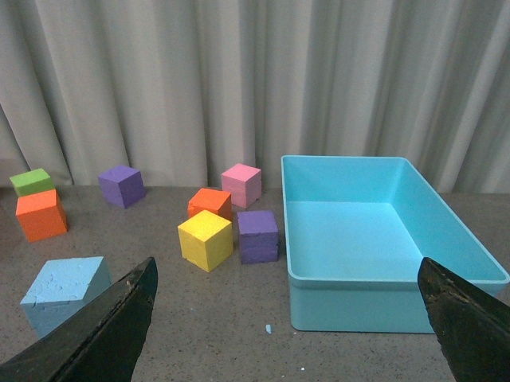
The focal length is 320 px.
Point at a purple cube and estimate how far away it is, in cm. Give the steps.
Pixel: (121, 183)
Endpoints: (103, 193), (142, 179)
Size in pixels = sqrt((142 - 103)**2 + (193 - 179)**2) = 41 px
True size ~ 8.3 cm
Depth = focal length * true size / size in pixels = 320 * 8.3 / 41 = 64.8 cm
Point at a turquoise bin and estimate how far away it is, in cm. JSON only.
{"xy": [365, 216], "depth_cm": 61.2}
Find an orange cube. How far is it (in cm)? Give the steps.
Pixel: (41, 216)
Endpoints: (35, 194), (47, 237)
Size in pixels = sqrt((47 - 35)**2 + (237 - 194)**2) = 45 px
True size ~ 8.3 cm
Depth = focal length * true size / size in pixels = 320 * 8.3 / 45 = 59.0 cm
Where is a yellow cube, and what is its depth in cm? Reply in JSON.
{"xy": [205, 239], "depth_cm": 45.9}
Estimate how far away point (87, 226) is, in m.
0.59
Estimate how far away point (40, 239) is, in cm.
55.6
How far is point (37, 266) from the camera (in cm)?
50.2
